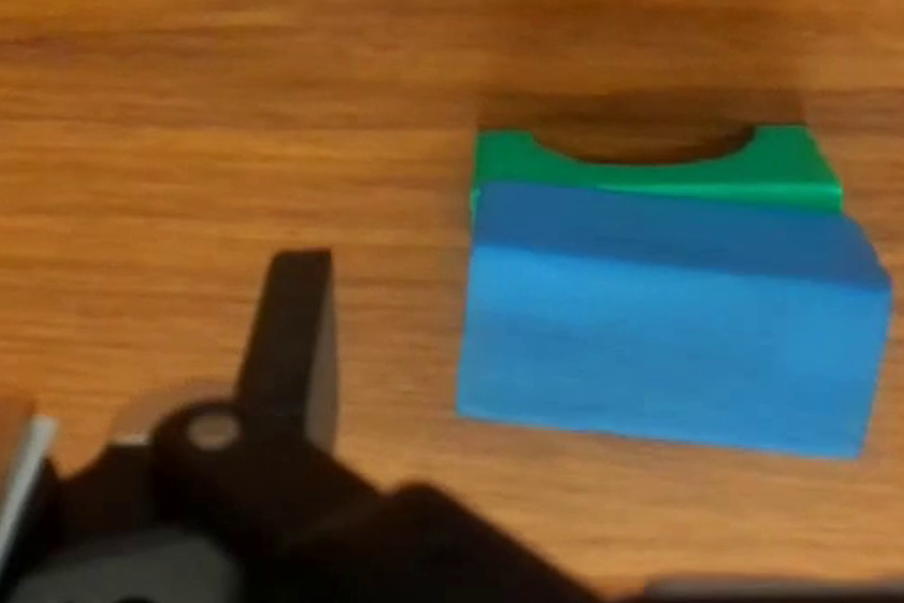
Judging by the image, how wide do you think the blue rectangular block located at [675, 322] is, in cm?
Probably around 3.8 centimetres.

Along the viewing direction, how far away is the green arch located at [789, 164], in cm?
Somewhere near 22.1 centimetres.

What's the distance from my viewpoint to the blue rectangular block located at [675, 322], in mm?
The blue rectangular block located at [675, 322] sits about 188 millimetres away.

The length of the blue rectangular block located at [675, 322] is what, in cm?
6.0 centimetres or so.

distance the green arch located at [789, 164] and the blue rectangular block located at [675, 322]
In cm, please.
Straight line: 4.7 centimetres.

